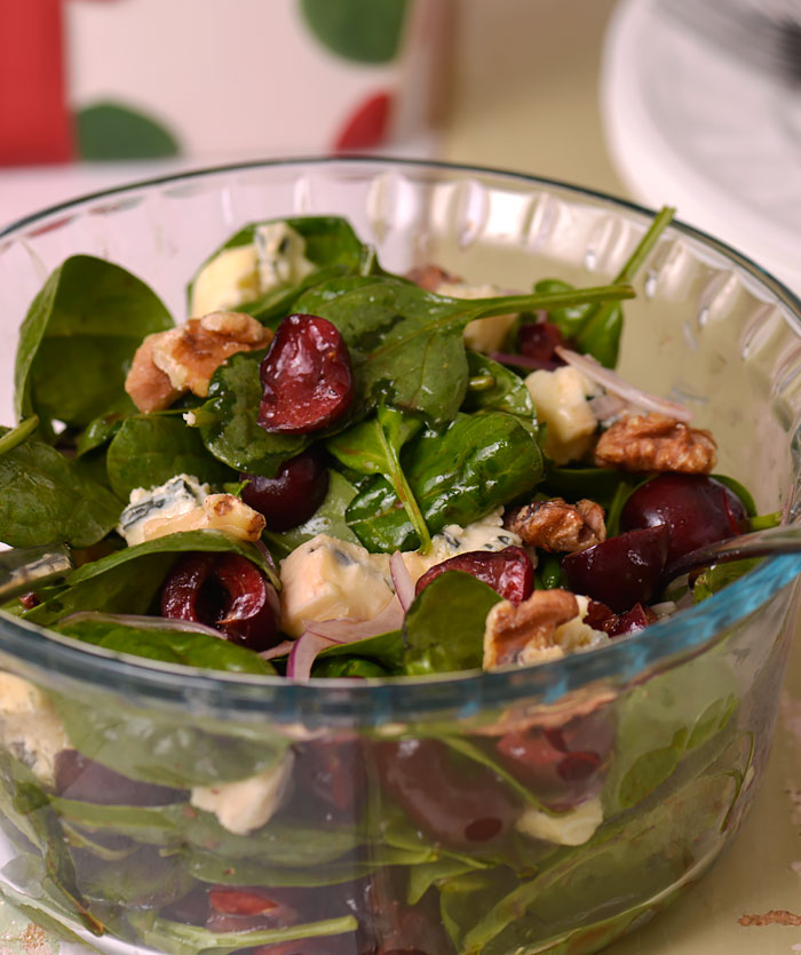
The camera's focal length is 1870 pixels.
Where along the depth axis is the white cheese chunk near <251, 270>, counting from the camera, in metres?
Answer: 0.442 metres
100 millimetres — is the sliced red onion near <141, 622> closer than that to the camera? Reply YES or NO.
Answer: NO
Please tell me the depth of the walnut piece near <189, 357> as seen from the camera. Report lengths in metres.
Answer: 0.395 metres
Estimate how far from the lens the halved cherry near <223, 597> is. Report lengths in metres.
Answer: 0.360 metres
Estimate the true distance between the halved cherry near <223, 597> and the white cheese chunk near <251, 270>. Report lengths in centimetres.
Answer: 10.9 centimetres
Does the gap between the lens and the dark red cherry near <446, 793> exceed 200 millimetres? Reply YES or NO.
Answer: YES
